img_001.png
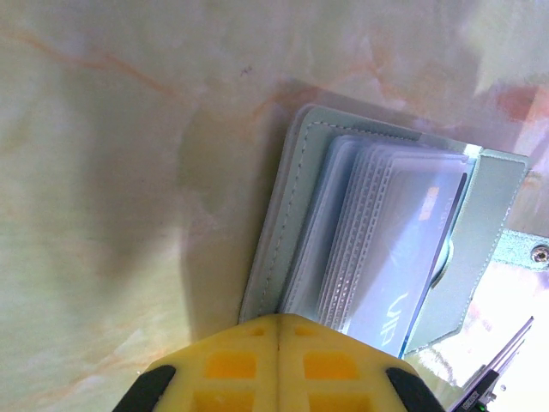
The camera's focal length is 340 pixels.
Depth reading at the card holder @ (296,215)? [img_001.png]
83 millimeters
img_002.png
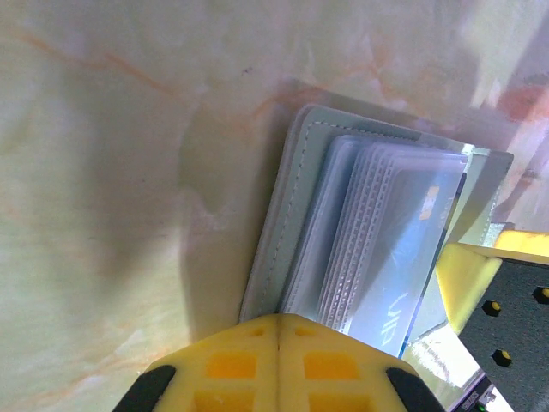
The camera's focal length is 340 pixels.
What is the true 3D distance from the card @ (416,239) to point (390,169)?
36 millimeters
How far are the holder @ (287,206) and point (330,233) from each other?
16 millimeters
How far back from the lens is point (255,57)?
66 millimeters
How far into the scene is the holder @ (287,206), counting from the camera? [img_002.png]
80 millimeters
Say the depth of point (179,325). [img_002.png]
76 millimeters
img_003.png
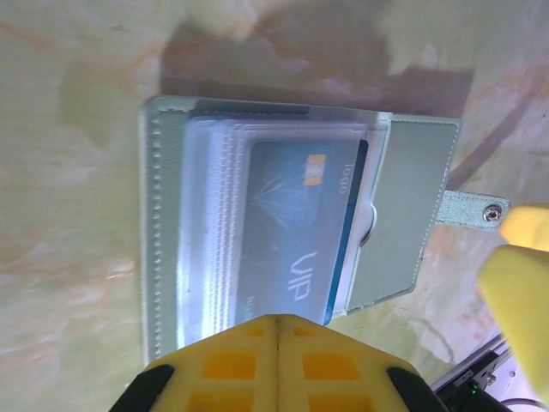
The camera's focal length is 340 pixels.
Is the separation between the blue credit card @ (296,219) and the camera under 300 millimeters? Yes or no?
Yes
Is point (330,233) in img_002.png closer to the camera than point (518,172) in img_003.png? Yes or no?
Yes
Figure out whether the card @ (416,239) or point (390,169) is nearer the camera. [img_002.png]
Point (390,169)
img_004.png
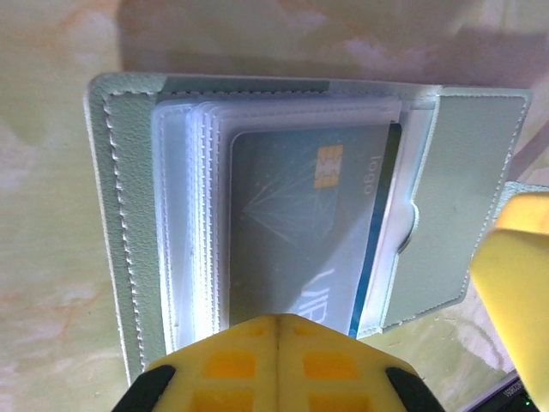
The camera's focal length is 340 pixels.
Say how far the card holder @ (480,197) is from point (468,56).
60 millimeters
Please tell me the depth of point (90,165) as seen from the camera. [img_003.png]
87 millimeters
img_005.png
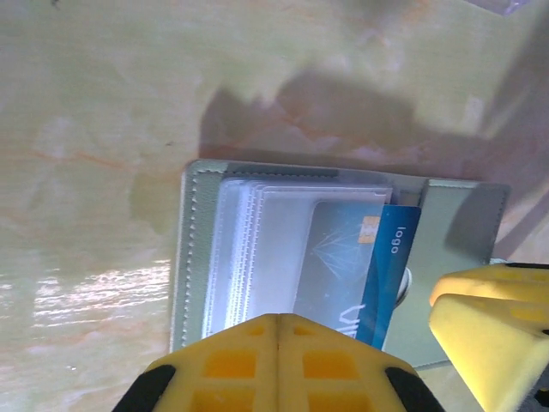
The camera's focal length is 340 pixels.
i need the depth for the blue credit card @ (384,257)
137 millimeters
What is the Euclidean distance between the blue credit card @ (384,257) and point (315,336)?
71 millimeters
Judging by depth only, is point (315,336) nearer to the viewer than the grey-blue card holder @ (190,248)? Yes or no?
Yes
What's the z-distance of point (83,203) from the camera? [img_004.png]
72 millimeters
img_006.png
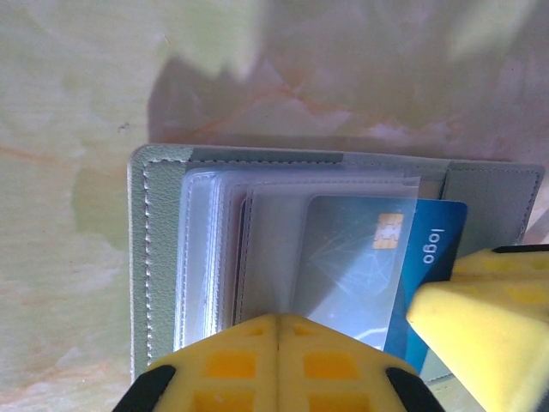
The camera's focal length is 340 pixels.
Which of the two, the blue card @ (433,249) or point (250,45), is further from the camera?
The blue card @ (433,249)
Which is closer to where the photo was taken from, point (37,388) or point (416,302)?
Point (37,388)
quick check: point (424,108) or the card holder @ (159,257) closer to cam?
The card holder @ (159,257)
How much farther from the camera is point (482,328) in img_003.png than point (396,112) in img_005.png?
253 millimeters
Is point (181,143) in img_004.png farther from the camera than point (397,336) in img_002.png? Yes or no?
No
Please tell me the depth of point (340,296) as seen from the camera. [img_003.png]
165 millimeters
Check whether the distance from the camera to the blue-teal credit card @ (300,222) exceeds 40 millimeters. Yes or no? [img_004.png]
Yes
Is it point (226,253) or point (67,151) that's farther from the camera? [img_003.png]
Point (226,253)
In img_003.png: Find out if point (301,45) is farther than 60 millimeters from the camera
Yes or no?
Yes
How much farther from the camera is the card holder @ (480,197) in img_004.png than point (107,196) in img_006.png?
68 millimeters
